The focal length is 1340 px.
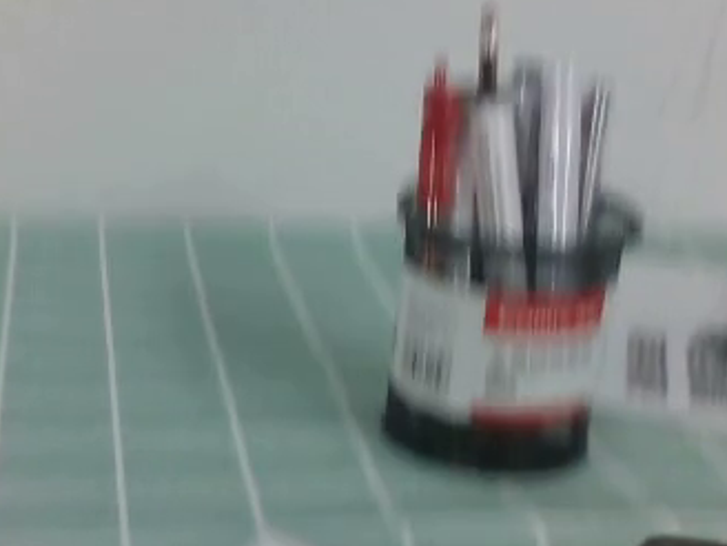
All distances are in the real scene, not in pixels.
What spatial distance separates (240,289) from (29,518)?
0.250m

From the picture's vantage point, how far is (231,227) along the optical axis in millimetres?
790

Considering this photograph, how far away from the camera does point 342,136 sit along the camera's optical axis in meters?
0.802

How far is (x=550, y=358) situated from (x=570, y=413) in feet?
0.092

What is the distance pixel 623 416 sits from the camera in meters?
0.586

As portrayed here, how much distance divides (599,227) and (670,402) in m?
0.117

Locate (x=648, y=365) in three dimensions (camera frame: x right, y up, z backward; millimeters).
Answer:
(131, -43, -642)

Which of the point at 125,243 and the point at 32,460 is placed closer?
the point at 32,460

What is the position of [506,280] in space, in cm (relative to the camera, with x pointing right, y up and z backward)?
(5.2, -0.3, -49.7)

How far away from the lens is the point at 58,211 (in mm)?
776

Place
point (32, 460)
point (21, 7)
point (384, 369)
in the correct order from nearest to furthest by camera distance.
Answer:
1. point (32, 460)
2. point (384, 369)
3. point (21, 7)

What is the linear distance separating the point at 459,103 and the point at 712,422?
183mm

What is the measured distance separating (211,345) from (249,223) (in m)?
0.190

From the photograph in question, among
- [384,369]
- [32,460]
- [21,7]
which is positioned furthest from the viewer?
[21,7]

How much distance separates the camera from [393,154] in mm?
813

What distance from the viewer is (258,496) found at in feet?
1.603

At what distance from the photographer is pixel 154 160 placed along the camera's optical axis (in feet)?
2.561

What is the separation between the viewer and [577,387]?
1.714 ft

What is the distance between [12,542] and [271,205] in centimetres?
39.3

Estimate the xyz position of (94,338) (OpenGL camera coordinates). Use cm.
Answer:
(-12.5, -3.0, -61.5)

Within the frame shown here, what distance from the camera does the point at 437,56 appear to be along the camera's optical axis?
2.615 feet

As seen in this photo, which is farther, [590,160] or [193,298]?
[193,298]

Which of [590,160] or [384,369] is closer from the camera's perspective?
[590,160]
